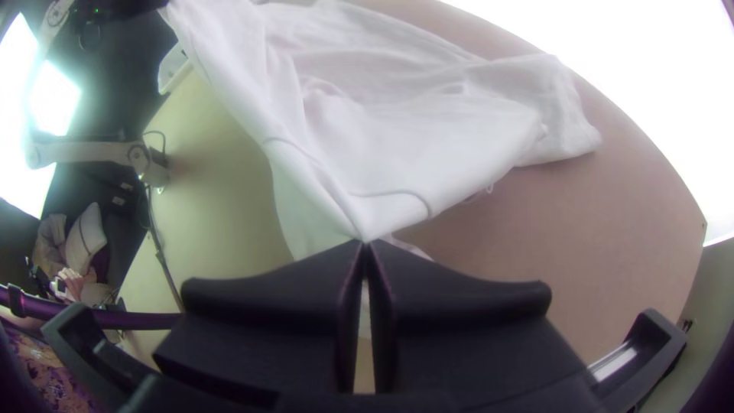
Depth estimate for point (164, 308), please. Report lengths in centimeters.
About 35.3 cm

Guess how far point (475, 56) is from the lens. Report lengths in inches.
About 13.5 in

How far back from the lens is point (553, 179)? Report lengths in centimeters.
About 27.0 cm

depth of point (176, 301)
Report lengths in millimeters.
About 351 mm

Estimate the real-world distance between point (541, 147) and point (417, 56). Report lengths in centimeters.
About 21.1 cm

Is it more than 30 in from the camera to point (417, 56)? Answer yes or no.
No

